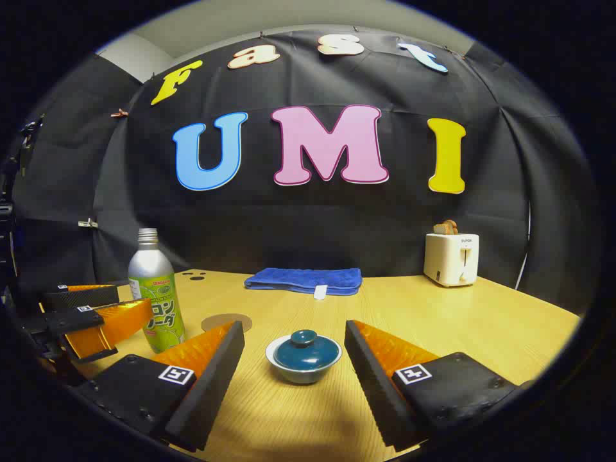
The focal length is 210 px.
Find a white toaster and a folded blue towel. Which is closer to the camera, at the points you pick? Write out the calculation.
White toaster: pixel (451, 257), depth ~ 46.1 cm
Folded blue towel: pixel (304, 280), depth ~ 64.8 cm
Compare the depths: 46.1 < 64.8
Answer: white toaster
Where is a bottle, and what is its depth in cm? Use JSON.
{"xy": [155, 300], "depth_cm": 19.2}
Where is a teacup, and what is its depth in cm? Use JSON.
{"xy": [303, 358], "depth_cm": 16.9}
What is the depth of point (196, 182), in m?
0.72
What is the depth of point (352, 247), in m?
0.71
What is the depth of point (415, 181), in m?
0.60
